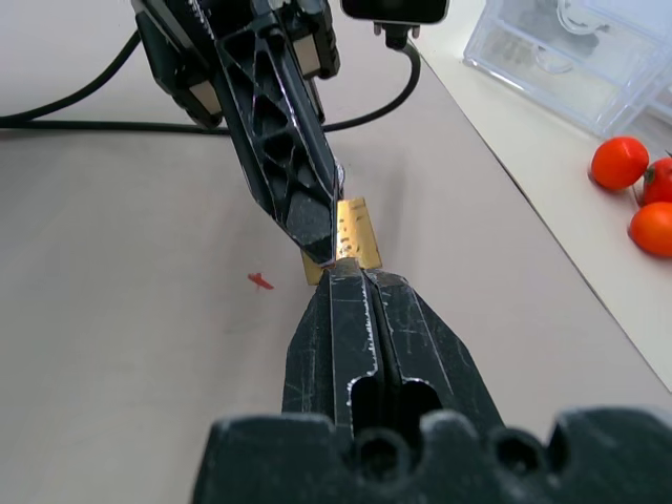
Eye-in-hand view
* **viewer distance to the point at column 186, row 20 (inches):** 4.9
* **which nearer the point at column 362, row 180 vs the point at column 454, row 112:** point at column 362, row 180
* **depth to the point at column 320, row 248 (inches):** 4.7
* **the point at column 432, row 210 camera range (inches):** 11.3
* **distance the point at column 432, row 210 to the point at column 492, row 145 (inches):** 4.1
